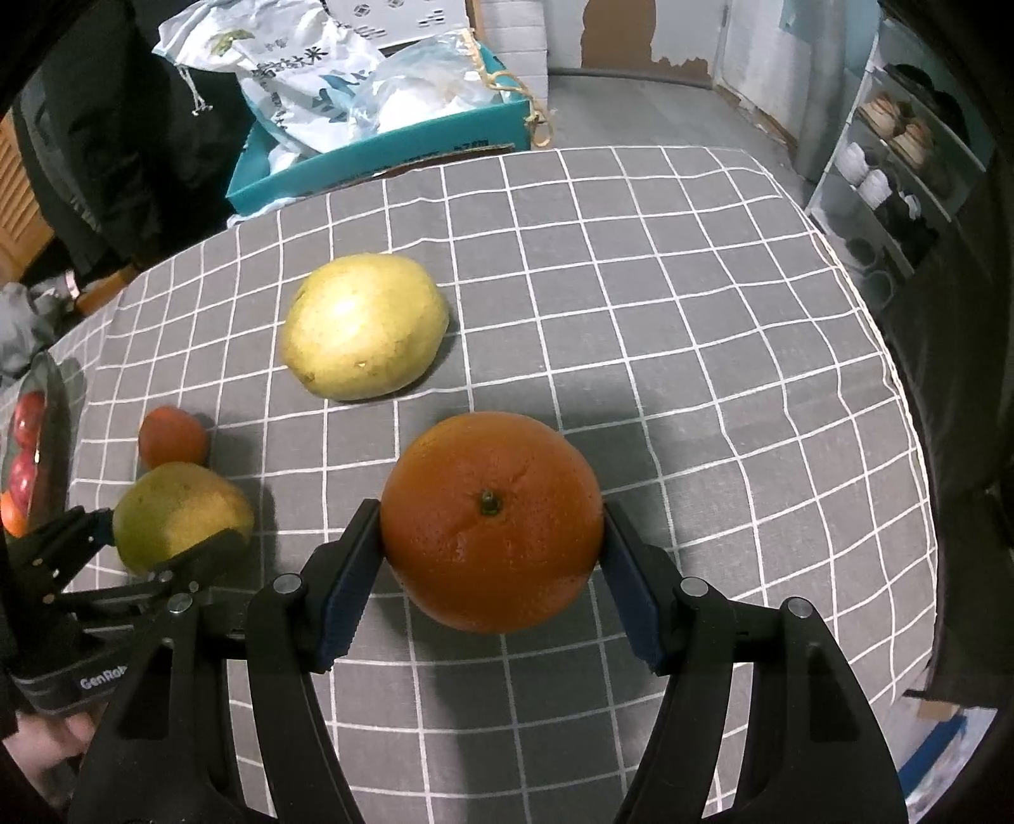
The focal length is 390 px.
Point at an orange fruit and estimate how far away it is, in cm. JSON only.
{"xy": [491, 508], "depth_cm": 8.8}
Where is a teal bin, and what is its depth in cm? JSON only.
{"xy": [498, 124], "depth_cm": 33.1}
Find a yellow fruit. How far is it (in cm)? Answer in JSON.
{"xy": [364, 327], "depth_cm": 15.1}
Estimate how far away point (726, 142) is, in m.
0.838
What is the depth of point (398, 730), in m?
0.124
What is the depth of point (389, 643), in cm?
14.7
